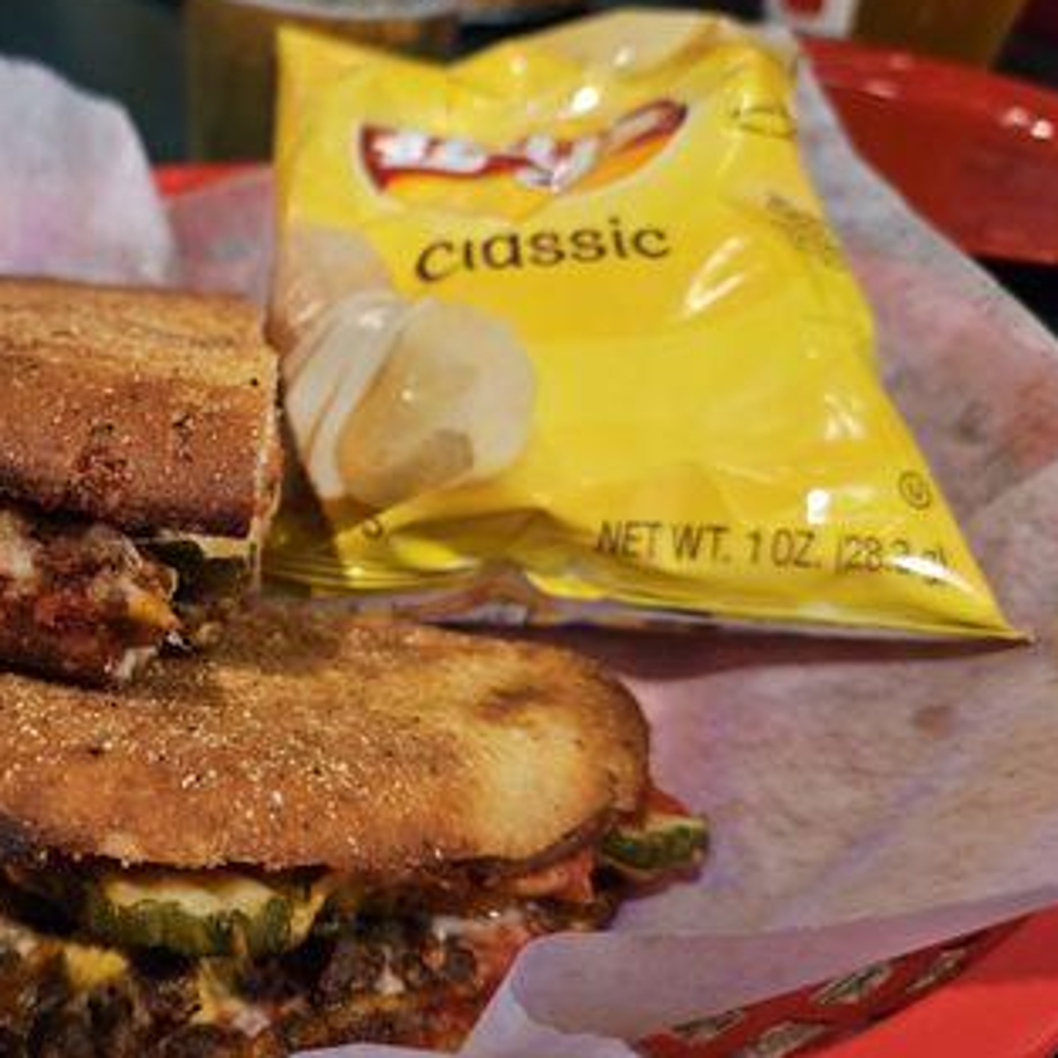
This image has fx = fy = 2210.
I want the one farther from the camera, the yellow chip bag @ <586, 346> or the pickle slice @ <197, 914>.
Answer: I'd go with the yellow chip bag.
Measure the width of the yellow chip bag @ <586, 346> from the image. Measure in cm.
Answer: It's about 12.3cm across.
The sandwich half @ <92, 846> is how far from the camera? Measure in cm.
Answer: It's 30.5cm away.
